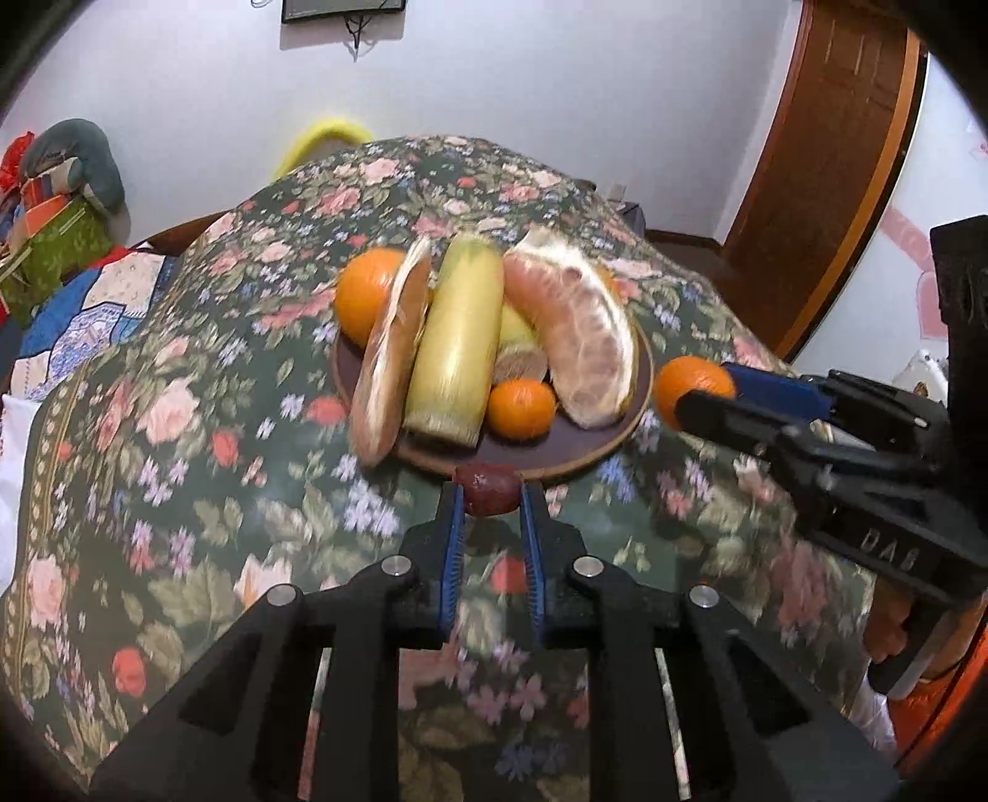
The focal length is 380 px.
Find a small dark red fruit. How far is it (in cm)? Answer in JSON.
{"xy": [488, 486], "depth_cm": 12.5}
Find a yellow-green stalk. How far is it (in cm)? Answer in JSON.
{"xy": [461, 338], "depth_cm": 17.4}
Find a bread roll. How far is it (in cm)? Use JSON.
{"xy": [396, 353], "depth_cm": 15.4}
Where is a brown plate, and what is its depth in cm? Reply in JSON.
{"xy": [624, 427], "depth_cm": 18.7}
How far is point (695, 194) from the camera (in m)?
1.666
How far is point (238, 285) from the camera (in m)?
0.313
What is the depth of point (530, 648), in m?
0.123
